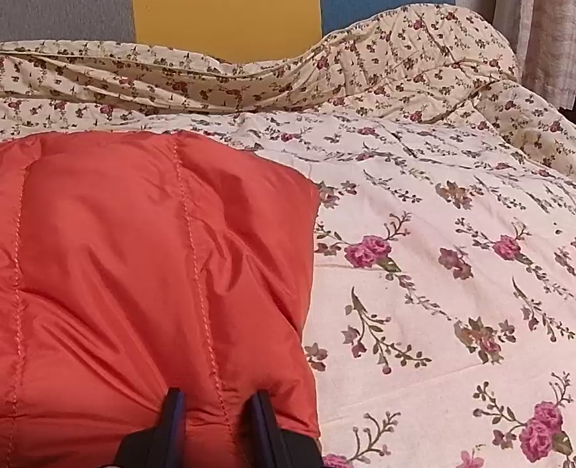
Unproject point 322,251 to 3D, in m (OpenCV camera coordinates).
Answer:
(0.017, 0.008, 0.198)

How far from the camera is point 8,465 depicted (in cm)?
7.3

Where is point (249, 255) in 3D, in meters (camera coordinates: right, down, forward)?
(-0.013, 0.007, 0.135)

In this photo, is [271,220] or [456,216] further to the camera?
[456,216]

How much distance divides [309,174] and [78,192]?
0.157m

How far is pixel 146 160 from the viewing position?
0.149m

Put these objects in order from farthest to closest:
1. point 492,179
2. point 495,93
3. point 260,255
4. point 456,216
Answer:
1. point 495,93
2. point 492,179
3. point 456,216
4. point 260,255

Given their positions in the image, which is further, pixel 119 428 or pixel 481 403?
pixel 481 403

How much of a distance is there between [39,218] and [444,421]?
16.4 centimetres

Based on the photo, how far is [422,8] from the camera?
0.800 m

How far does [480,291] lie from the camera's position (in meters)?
0.188

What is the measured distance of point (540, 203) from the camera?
0.283m

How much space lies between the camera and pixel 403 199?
9.61 inches

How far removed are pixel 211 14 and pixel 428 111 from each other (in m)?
0.478

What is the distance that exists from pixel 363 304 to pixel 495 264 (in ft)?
0.311

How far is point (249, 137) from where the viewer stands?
0.442 m

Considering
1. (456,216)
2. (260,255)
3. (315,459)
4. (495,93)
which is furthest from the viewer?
(495,93)

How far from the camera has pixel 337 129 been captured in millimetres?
505

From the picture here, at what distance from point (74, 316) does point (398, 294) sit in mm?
137

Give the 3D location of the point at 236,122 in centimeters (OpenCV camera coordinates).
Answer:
(-6.1, -14.5, 49.8)

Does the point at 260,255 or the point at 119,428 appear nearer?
the point at 119,428

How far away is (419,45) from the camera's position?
2.640 feet
